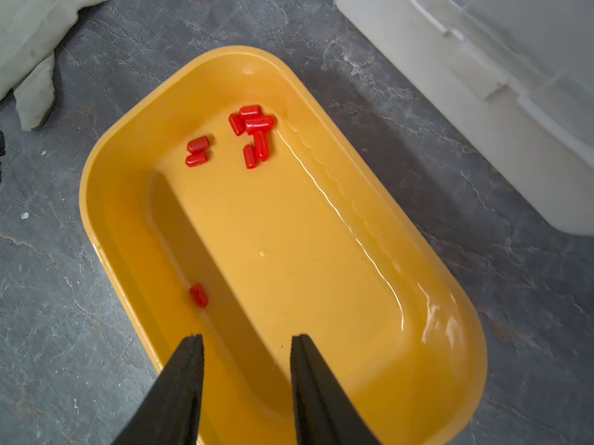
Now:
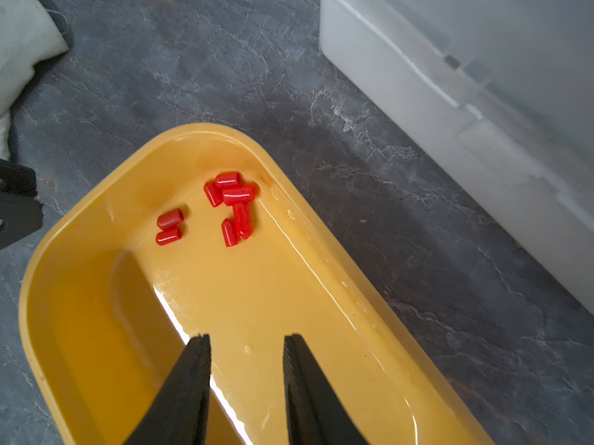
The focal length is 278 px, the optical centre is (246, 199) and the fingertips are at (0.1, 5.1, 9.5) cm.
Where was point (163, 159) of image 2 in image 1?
[195, 86]
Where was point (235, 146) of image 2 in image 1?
[264, 69]
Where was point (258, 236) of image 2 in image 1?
[274, 161]
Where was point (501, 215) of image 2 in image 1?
[480, 140]
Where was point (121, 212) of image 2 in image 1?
[154, 136]
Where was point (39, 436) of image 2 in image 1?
[77, 328]
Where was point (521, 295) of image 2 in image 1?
[494, 210]
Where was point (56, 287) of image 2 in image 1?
[106, 185]
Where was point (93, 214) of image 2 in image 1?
[136, 127]
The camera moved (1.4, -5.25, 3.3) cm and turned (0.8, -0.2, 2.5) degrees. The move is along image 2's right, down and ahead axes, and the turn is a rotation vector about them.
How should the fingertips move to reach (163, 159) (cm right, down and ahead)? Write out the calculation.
In image 1: (195, 86)
Lens distortion: small, but non-square pixels can throw off triangulation
Depth: about 16.3 cm
Right of the camera = (x - centre x) * depth / focal length = (163 - 246) * 16.3 / 278 = -4.9 cm
Down from the camera = (y - centre y) * depth / focal length = (159 - 199) * 16.3 / 278 = -2.3 cm
Offset = (right, down, depth) - fingertips = (-4.9, -2.3, 16.3) - (0.1, 5.1, 9.5) = (-5.0, -7.4, 6.8) cm
Would closing now pinch that exact spot? no
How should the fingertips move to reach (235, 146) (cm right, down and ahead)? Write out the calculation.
In image 1: (264, 69)
Lens distortion: small, but non-square pixels can throw off triangulation
Depth: about 14.6 cm
Right of the camera: about -0.5 cm
Down from the camera: about -2.6 cm
Offset = (right, down, depth) - fingertips = (-0.5, -2.6, 14.6) - (0.1, 5.1, 9.5) = (-0.6, -7.7, 5.1) cm
Would closing now pinch that exact spot? no
